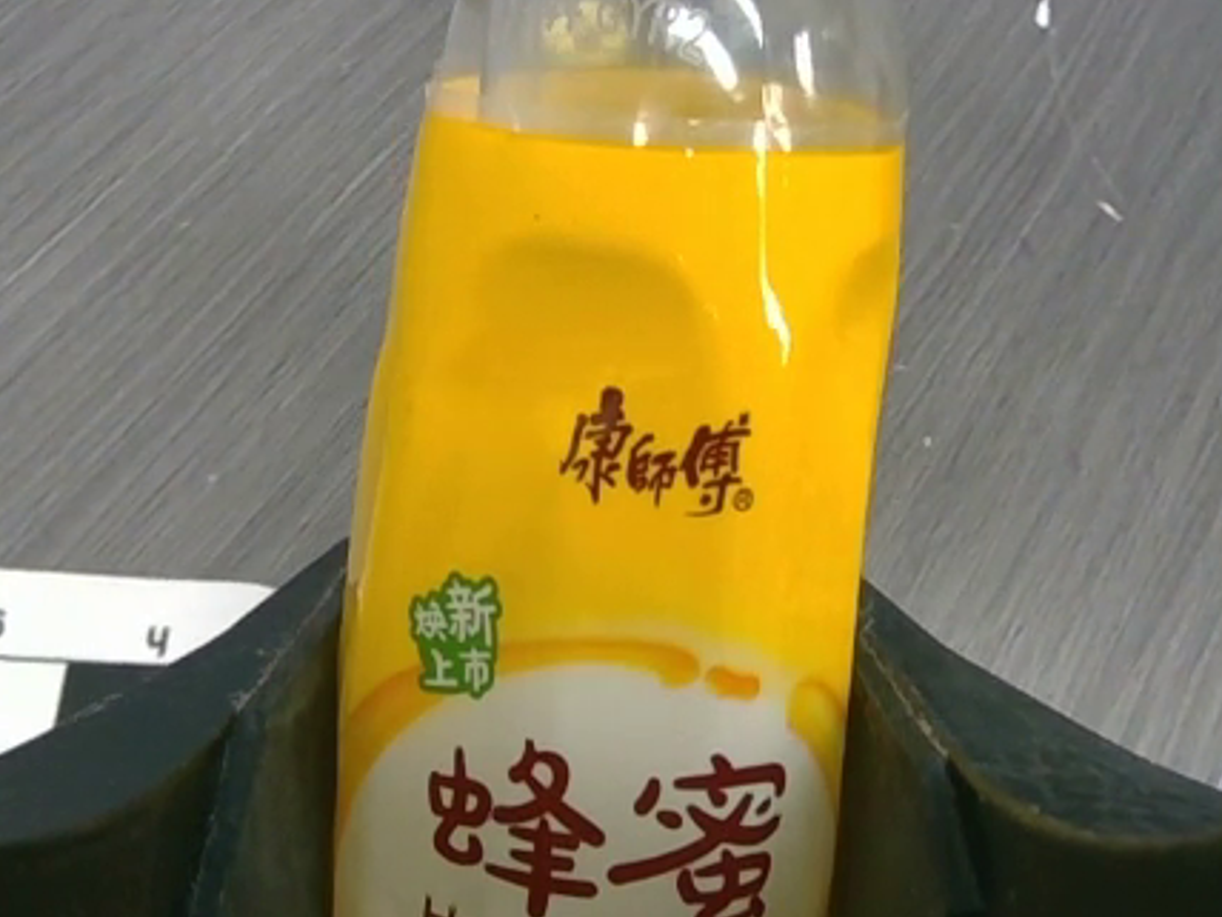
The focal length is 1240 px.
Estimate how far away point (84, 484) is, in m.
0.30
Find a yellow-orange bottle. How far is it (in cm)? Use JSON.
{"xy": [635, 535], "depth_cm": 8.9}
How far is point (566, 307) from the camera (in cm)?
8.7
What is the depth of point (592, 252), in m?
0.09
